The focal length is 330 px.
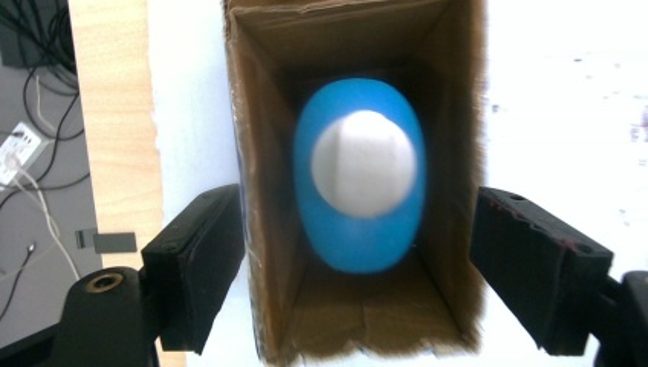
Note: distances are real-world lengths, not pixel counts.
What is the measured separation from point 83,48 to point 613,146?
0.485 meters

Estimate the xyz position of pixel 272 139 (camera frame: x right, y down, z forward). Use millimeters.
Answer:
(-28, -24, 178)

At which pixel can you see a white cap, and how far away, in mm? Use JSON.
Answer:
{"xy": [366, 162], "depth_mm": 96}

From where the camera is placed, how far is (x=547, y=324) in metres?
0.068

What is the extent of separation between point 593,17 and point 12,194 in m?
1.505

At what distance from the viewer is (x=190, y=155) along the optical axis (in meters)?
0.321

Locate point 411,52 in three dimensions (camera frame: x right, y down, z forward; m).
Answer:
(0.059, -0.088, 0.221)

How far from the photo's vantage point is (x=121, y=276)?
0.211 feet

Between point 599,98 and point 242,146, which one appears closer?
point 242,146

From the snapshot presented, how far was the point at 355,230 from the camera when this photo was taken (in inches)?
4.38

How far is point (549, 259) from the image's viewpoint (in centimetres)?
6.7

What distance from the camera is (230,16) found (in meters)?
0.129

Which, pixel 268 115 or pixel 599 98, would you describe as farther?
pixel 599 98

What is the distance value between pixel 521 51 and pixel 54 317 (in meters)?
1.517

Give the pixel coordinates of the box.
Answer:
(263, 190)

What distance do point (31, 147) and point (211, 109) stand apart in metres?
1.138

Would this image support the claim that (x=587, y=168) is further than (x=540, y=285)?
Yes

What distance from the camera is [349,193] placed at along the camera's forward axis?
0.099 meters

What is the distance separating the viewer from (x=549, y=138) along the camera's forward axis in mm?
261
